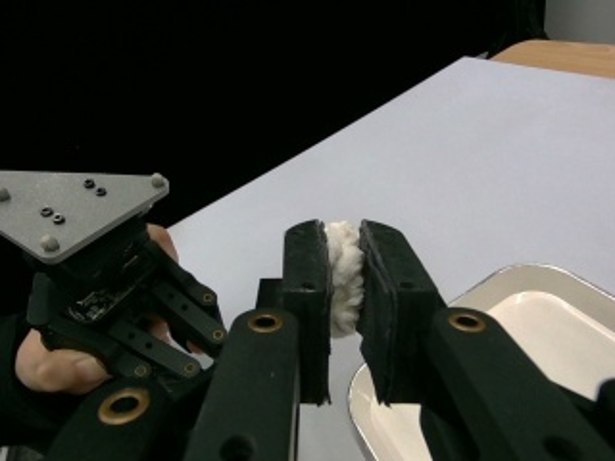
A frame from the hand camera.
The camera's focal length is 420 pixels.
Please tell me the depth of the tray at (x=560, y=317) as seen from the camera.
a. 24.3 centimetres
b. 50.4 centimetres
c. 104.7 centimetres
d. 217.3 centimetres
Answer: a
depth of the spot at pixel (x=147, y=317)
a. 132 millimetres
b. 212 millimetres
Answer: b
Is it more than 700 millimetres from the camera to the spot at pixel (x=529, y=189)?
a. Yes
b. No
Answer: b
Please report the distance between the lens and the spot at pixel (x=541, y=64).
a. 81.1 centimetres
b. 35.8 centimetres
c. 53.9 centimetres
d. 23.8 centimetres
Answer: c
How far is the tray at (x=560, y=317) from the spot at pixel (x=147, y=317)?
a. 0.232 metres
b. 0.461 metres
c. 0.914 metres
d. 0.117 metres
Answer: a
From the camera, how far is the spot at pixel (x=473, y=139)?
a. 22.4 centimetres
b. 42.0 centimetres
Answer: b
